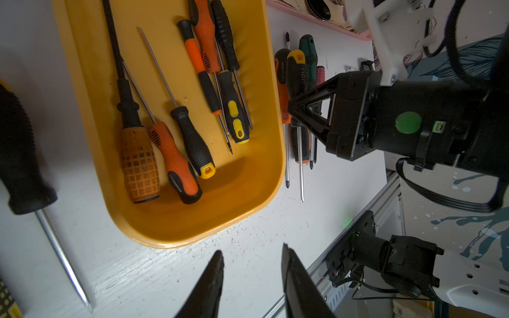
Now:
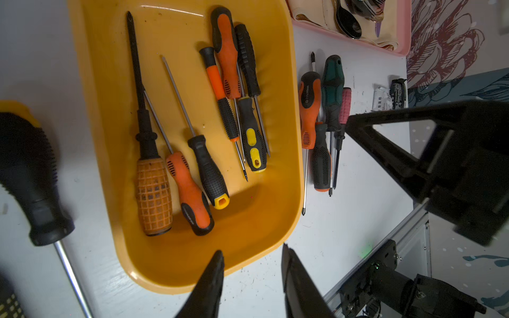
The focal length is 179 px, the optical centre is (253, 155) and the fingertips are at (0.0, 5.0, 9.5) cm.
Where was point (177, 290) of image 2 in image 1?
[170, 245]
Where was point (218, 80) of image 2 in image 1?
[197, 53]
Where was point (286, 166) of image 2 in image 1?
[268, 137]
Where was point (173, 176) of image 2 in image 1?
[157, 146]
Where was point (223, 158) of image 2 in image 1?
[207, 131]
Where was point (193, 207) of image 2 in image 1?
[180, 175]
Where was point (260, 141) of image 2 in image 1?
[242, 113]
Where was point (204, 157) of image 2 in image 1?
[188, 127]
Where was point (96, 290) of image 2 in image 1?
[86, 264]
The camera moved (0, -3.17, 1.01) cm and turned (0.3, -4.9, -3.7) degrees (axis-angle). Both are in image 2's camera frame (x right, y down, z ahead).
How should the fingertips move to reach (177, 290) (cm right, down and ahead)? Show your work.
In image 1: (170, 245)
Lens distortion: small
With the camera's turn undone = (170, 245) rotated by (-0.3, 4.9, 3.7) degrees = (182, 238)
Parallax in y = 238 − 290 = -52 px
Pixels from centre = 238 − 155 = 83 px
Depth = (focal length × move down − pixels from centre × move ahead) / parallax = (179 × (-3.17) − 83 × 1.01) / (-52) = (-567.43 − 83.83) / (-52) = -651.26 / (-52) = 12.5 cm
Right of the camera ≈ -5.3 cm
Down from the camera ≈ 8.9 cm
Offset = (right, down, depth) − fingertips = (-5.3, 8.9, 12.5) − (0.0, 5.0, 9.5) = (-5.3, 3.9, 3.0) cm
Between the fingers? no
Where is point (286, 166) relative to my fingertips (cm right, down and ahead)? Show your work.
In image 1: (268, 137)
Lens distortion: small
With the camera's turn undone = (268, 137) rotated by (-0.3, 4.9, 3.7) degrees = (285, 139)
Parallax in y = 139 − 166 = -27 px
Pixels from centre = 139 − 155 = -16 px
Depth = (focal length × move down − pixels from centre × move ahead) / parallax = (179 × (-3.17) − (-16) × 1.01) / (-27) = (-567.43 − (-16.16)) / (-27) = -551.27 / (-27) = 20.4 cm
Right of the camera ≈ 3.8 cm
Down from the camera ≈ 1.1 cm
Offset = (right, down, depth) − fingertips = (3.8, 1.1, 20.4) − (0.0, 5.0, 9.5) = (3.8, -3.9, 10.9) cm
Between the fingers? no
